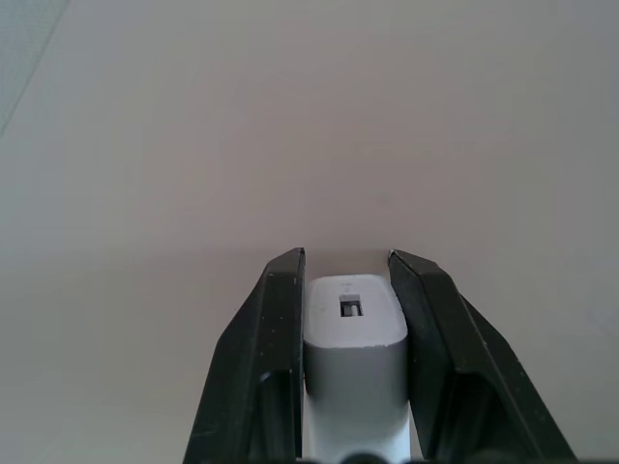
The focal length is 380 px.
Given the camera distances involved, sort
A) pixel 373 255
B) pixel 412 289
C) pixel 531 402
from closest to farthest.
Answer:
pixel 531 402
pixel 412 289
pixel 373 255

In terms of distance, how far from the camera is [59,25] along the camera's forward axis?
0.124 metres

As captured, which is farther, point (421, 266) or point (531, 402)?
point (421, 266)

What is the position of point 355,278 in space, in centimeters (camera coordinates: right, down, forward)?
(1.1, 1.1, 9.7)

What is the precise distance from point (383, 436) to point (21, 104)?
0.155 metres

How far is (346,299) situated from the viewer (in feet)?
0.290

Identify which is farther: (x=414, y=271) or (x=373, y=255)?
(x=373, y=255)

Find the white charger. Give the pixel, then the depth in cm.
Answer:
(352, 329), 7.8 cm

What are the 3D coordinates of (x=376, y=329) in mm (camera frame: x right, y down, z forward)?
(13, 19, 77)

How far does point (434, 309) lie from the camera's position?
0.228ft

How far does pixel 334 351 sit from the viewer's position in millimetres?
73

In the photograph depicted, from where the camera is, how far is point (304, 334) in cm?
7.7

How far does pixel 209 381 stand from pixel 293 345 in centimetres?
1.5

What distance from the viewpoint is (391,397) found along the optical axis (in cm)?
7.7

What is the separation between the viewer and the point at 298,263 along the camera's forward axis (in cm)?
9.0

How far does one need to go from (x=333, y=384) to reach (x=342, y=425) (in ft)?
0.035

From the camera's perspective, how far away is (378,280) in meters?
0.095
